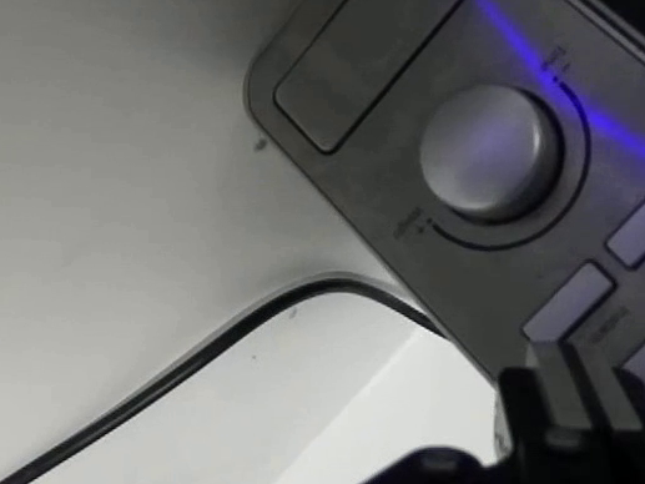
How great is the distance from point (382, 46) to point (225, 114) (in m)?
0.07

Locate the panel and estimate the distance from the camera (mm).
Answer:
[472,277], 200 mm

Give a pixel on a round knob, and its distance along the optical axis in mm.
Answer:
(488, 154), 193 mm

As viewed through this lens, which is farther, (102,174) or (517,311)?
(102,174)

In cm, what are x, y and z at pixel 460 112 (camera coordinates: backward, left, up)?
(-19.8, -3.2, 3.0)

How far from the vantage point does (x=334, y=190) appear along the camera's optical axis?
22.3cm

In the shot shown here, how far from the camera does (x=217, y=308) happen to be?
0.35 m

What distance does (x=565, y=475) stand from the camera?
0.361ft

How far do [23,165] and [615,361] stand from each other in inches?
6.25

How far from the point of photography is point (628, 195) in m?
0.18

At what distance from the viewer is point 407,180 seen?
0.21 meters

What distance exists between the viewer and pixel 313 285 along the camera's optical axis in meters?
0.39

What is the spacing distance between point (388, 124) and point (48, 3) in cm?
8.4

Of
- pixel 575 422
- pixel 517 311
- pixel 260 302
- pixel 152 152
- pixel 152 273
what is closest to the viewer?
pixel 575 422

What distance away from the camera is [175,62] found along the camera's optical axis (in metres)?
0.24

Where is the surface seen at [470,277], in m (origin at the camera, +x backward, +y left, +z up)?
(-0.200, -0.035, -0.009)

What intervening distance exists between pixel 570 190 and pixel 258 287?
0.631 feet

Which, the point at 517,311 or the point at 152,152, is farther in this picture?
the point at 152,152

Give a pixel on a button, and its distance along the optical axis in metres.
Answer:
(569,300), 0.187 metres

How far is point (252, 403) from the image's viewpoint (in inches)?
17.47
